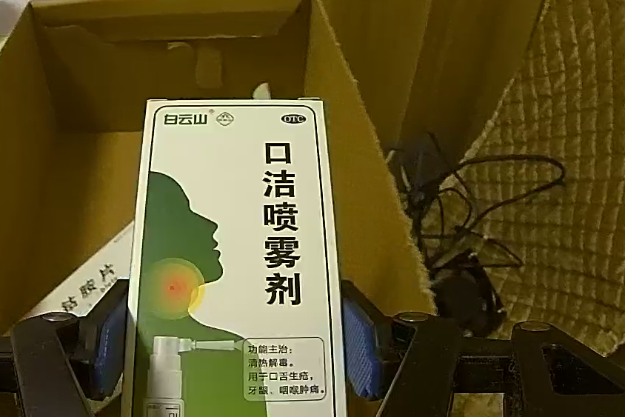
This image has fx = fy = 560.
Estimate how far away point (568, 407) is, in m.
0.057
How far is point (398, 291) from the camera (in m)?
0.218
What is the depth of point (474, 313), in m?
0.670
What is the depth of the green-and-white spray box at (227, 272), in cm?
13.5
